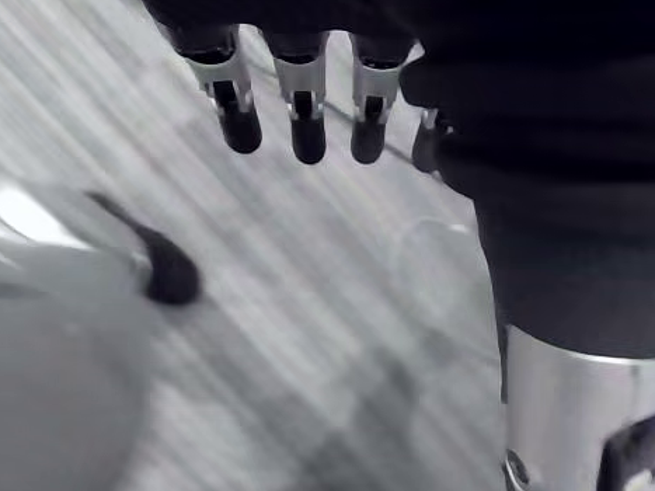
how far is the grey plank floor at (48, 98) from the surface at (592, 86) in real life
I need it in meters.
They're about 0.638 m apart.
The surface at (365, 223) vs the surface at (146, 237), which is nearer the lens?
Pretty sure it's the surface at (146, 237).
What is the depth value of the grey plank floor at (48, 98)? I need it in meters.
Approximately 0.534 m.
what is distance of the surface at (0, 143) to the camera
I need it in meters.
Estimated at 0.518 m.
